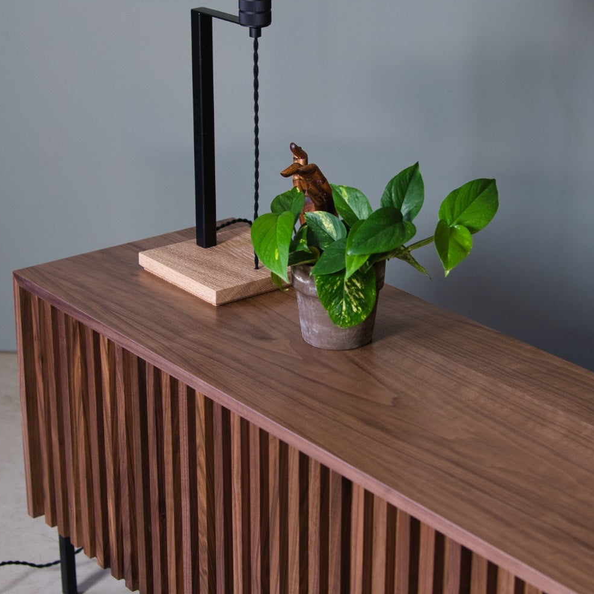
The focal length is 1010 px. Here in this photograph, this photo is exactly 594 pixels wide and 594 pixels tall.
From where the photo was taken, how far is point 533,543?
1.15 metres

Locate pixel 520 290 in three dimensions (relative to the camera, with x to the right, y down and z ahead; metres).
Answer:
(0.68, -0.02, 3.07)

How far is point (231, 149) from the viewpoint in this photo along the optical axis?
120 inches

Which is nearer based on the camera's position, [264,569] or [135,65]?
[264,569]

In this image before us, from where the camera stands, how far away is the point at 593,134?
2.88 m

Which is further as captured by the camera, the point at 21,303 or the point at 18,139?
the point at 18,139

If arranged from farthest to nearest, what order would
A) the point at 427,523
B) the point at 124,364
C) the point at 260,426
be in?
the point at 124,364
the point at 260,426
the point at 427,523

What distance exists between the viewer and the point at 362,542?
1391 mm

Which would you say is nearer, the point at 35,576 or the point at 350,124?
the point at 35,576

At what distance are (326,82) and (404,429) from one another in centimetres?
173

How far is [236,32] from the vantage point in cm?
288

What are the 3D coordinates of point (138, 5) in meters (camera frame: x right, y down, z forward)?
(-0.45, -0.83, 2.90)

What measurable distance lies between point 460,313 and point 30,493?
5.14 feet

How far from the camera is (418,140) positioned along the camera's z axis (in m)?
2.94

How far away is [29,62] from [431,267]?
1.37 meters

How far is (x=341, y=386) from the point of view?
1499 millimetres

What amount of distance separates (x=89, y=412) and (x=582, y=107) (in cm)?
169

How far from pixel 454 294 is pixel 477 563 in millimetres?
1940

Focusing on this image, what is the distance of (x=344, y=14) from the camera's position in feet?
9.27

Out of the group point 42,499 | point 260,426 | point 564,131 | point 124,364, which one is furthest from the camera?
point 564,131

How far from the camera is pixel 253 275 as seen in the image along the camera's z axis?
6.09 ft

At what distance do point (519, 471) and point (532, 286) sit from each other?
1837 millimetres

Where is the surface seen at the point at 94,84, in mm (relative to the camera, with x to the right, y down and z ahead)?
(-602, -632, 3007)
